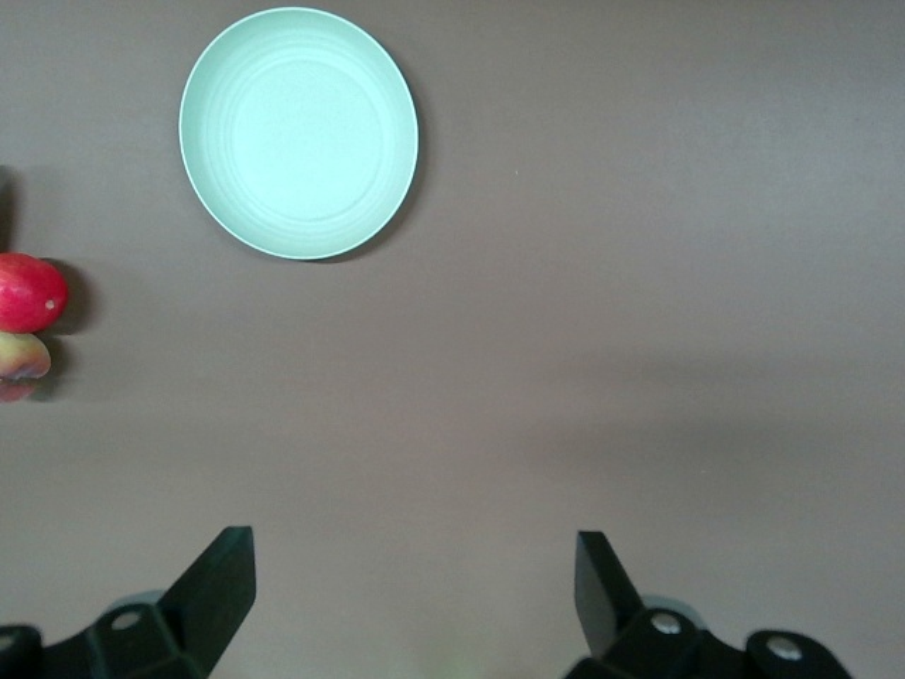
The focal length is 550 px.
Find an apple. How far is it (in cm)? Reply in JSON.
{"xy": [33, 283], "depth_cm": 52.0}
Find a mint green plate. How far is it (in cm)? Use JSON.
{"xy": [300, 120], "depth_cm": 53.2}
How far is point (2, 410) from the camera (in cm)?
60.1
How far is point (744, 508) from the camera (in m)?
0.593
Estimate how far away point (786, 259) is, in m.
0.545
